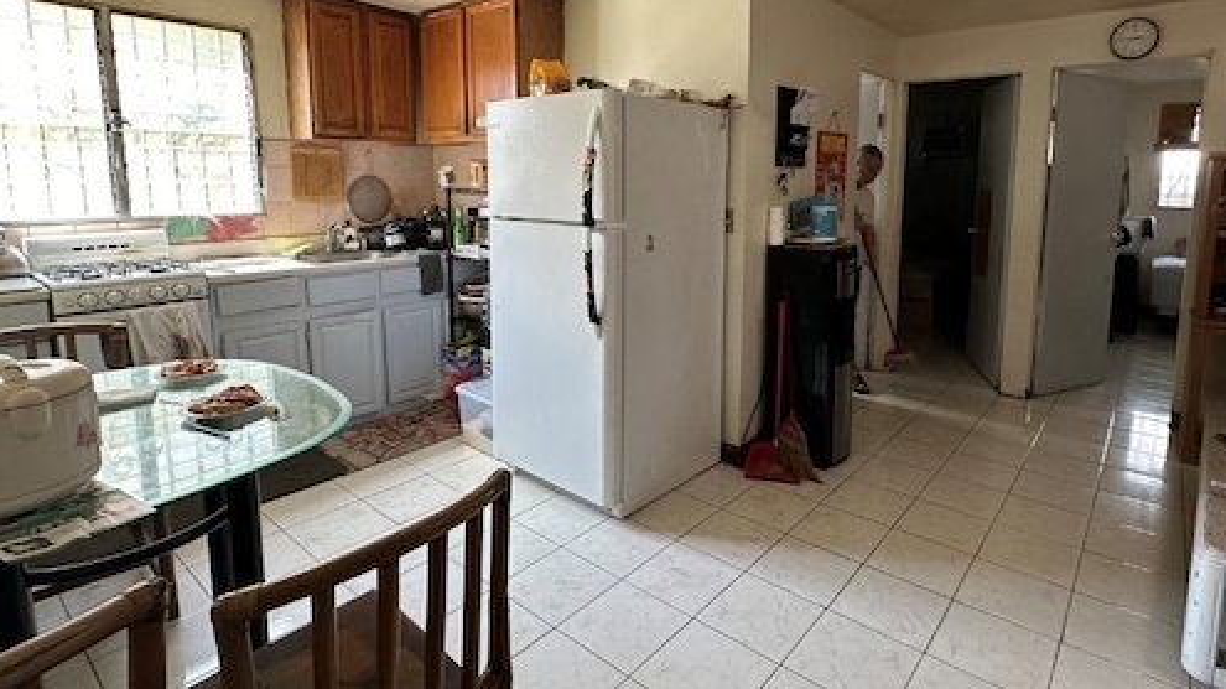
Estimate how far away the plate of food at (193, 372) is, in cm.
191.3
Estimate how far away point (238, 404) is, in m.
1.653
